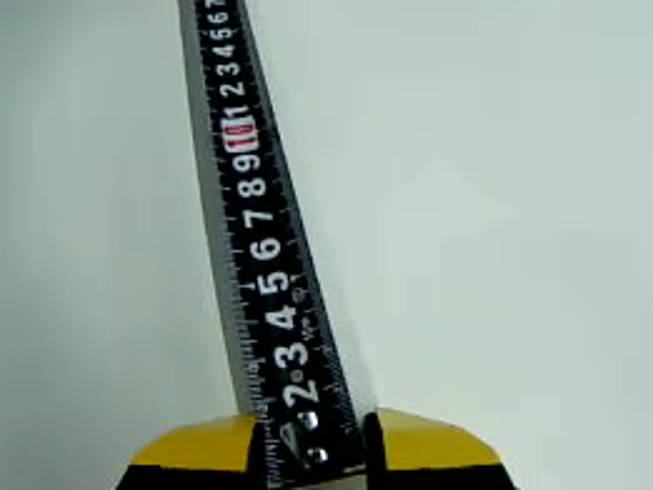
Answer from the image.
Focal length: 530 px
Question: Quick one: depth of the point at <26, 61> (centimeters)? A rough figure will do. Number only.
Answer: 19

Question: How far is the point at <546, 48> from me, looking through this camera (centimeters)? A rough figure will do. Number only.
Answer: 20

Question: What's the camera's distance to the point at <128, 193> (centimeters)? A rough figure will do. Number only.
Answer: 16

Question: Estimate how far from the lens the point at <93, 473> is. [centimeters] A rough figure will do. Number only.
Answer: 12

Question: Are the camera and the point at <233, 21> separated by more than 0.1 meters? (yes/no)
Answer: yes

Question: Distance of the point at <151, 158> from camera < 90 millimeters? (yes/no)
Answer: no

